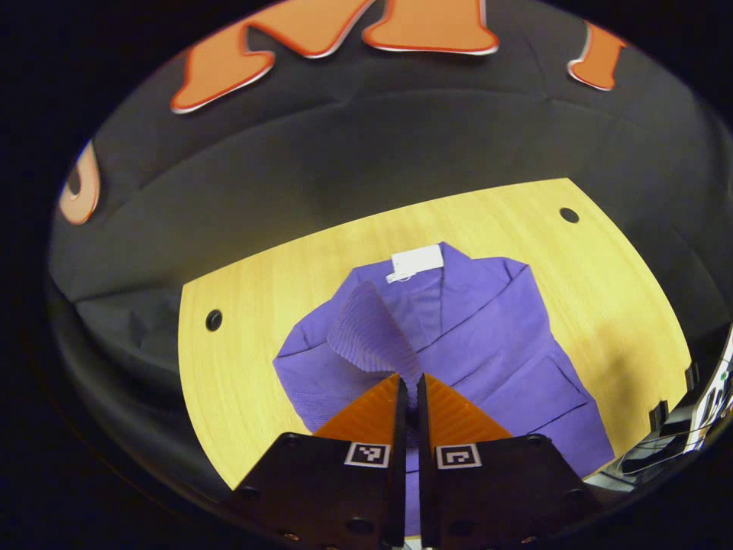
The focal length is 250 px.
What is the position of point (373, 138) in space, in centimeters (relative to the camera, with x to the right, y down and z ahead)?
(0.1, -24.2, 32.9)

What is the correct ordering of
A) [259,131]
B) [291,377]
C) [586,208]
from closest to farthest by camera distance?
[259,131], [291,377], [586,208]

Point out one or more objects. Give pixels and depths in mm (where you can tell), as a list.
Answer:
- white paper tag (415, 262): 425 mm
- pale wooden table (611, 275): 309 mm
- purple knitted garment (459, 344): 329 mm
- purple sleeve (371, 328)

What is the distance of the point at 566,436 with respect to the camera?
18.9cm

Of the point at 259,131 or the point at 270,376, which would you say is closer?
the point at 259,131

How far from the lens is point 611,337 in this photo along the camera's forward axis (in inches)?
9.89

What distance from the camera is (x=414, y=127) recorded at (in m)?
0.311

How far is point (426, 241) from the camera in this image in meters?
0.452

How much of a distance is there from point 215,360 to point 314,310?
265 millimetres

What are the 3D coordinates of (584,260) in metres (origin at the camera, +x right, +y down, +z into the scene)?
(0.432, -0.037, 0.346)

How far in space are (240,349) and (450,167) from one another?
0.572m

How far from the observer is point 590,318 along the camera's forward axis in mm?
285

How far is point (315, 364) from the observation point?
1.162 feet

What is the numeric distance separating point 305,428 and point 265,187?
0.458 meters

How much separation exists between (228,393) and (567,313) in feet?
2.119

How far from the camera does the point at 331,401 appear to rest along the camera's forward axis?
1.026ft

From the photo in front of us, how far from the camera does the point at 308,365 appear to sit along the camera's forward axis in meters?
0.356

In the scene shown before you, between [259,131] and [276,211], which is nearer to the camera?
[259,131]
